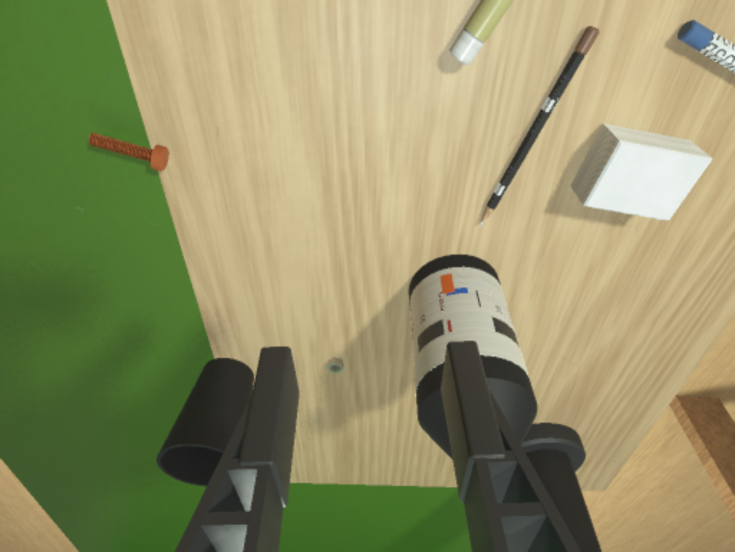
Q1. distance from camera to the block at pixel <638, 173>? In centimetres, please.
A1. About 26.3 cm.

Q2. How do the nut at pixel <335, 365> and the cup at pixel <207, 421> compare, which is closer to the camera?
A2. The cup is nearer.

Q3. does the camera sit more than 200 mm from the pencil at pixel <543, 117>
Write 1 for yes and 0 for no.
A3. 1

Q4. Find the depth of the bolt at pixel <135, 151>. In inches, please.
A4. 10.9 in from the camera.

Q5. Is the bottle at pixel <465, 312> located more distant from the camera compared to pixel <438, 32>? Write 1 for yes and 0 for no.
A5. 1

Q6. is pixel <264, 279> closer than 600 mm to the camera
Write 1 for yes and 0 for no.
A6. 1

